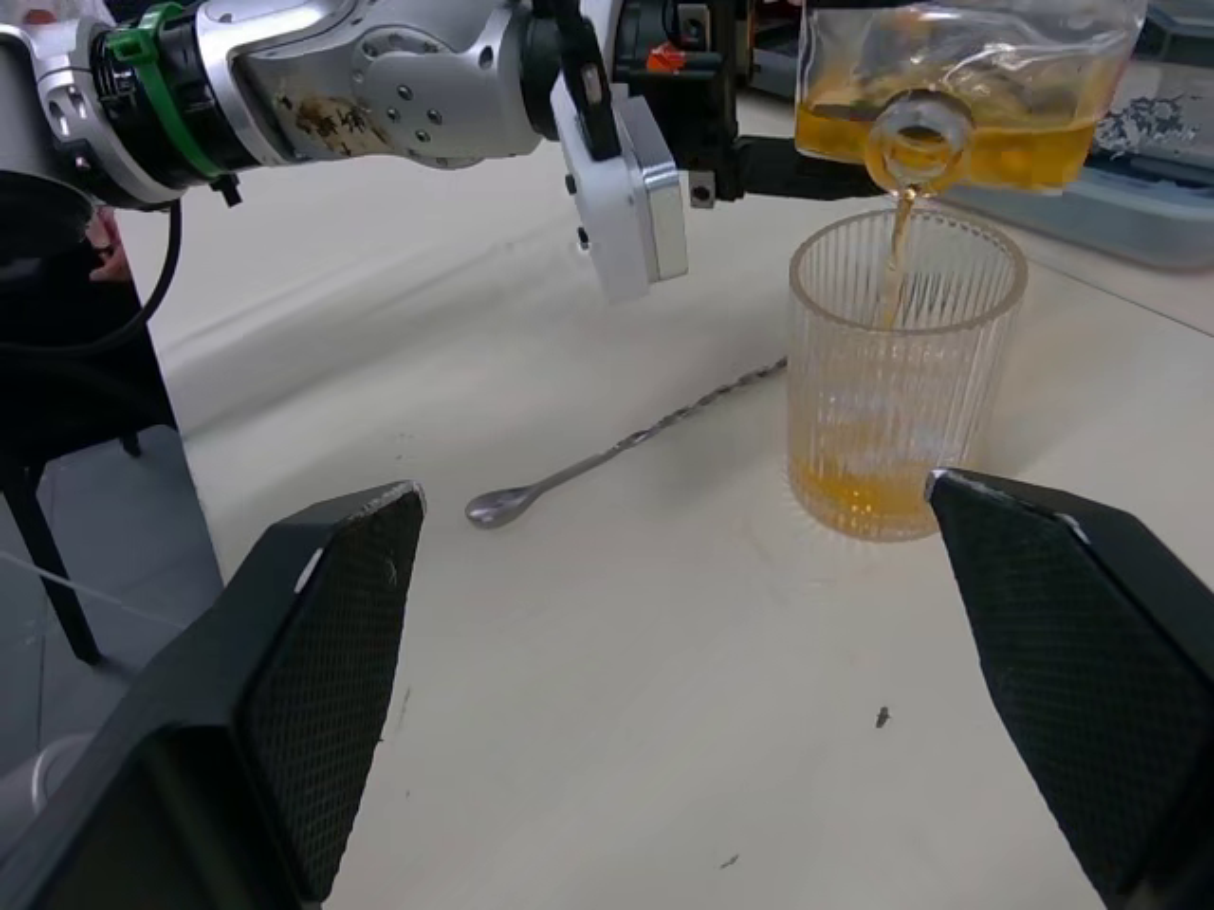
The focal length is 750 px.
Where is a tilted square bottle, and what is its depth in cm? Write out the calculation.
Position in the image: (968, 86)
Edges: (797, 95), (1112, 95)
Apparent size = 1112 - 797 = 315 px
Real size ≈ 8.4 cm
Depth = focal length · real size / apparent size = 750 · 8.4 / 315 = 20.0 cm
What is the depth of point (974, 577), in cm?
9.3
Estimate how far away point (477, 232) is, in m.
0.459
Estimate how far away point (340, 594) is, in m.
0.073
